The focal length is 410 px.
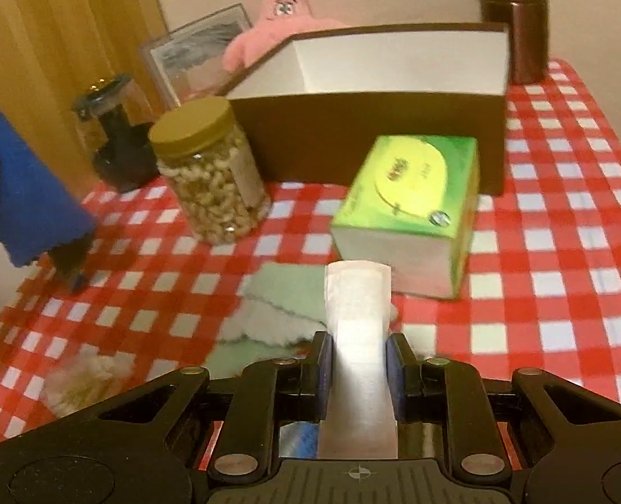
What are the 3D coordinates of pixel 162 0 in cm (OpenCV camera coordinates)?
(-33.7, -53.8, 75.8)

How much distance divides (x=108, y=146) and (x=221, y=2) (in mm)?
406

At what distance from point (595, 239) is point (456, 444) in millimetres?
369

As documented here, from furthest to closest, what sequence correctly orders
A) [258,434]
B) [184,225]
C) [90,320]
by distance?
[184,225] → [90,320] → [258,434]

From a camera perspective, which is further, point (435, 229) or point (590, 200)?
point (590, 200)

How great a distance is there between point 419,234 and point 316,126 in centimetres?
20.1

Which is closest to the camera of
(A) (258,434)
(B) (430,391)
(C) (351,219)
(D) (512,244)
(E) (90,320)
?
(A) (258,434)

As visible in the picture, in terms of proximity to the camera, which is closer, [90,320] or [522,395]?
[522,395]

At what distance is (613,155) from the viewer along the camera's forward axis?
40.3cm

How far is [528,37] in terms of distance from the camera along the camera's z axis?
51.9 cm

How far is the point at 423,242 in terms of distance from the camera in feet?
0.973

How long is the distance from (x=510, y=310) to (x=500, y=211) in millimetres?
123

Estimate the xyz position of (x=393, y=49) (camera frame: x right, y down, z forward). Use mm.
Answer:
(119, -304, 573)

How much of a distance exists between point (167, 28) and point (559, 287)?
89.6cm

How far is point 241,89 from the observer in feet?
1.752

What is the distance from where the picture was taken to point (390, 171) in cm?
34.2

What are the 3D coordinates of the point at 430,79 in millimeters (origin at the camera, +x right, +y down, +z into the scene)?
(178, -263, 584)

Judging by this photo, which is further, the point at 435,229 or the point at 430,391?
the point at 435,229

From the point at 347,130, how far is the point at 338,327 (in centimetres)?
32.4

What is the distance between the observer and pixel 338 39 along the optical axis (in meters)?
0.594

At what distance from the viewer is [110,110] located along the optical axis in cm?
53.3

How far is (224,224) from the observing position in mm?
454

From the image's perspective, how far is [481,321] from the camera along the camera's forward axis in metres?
0.315
